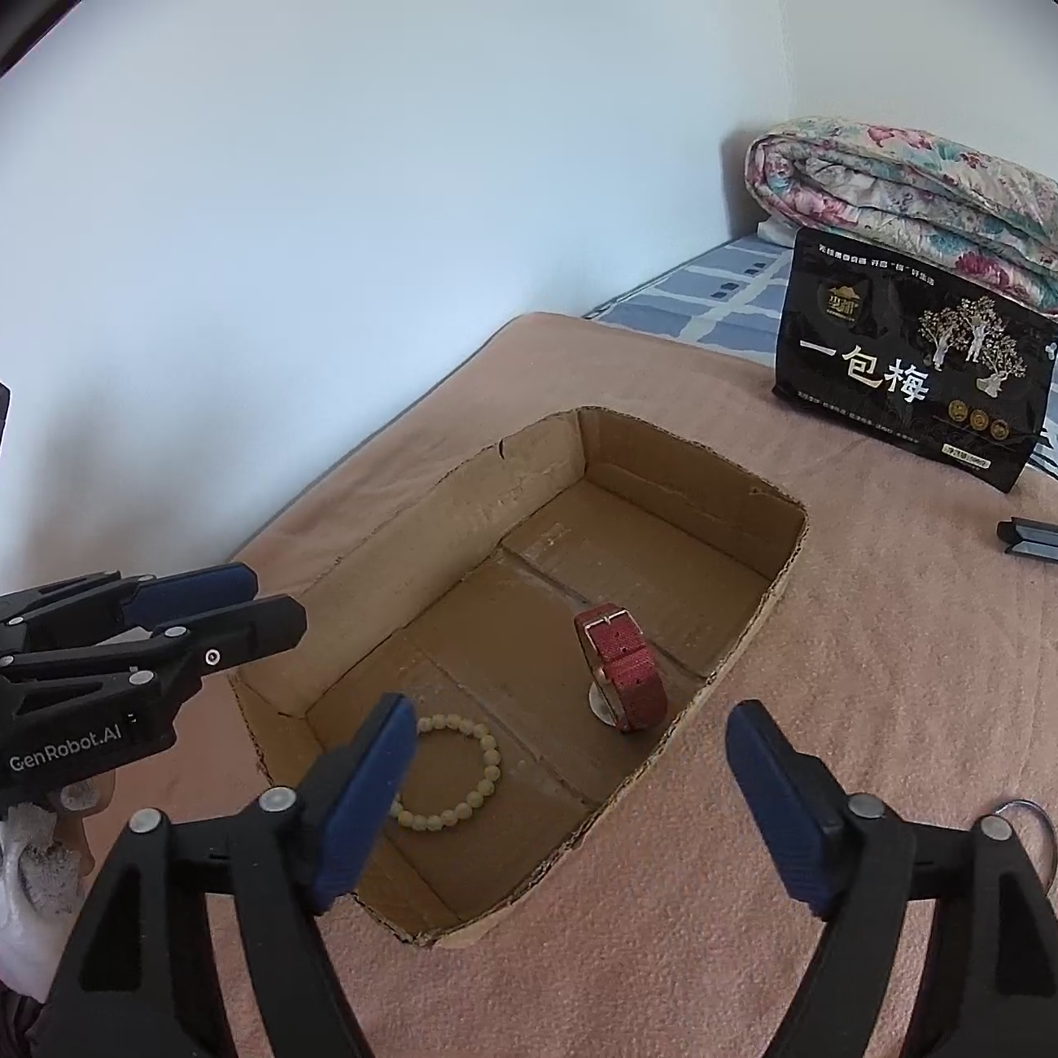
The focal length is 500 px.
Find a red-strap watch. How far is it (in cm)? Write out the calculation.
Location: (618, 655)
Endpoints: (600, 605), (645, 728)
Size in the image = √((645 - 600)² + (728 - 605)²) = 131 px
Physical size ≈ 5.4 cm
Depth = focal length · physical size / size in the image = 500 · 5.4 / 131 = 20.6 cm
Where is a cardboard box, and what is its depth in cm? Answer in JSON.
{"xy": [455, 608], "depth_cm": 28.7}
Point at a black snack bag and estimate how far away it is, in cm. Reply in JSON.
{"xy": [929, 361], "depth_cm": 28.7}
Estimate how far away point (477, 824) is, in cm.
20.2
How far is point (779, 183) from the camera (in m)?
0.676
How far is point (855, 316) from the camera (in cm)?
30.5
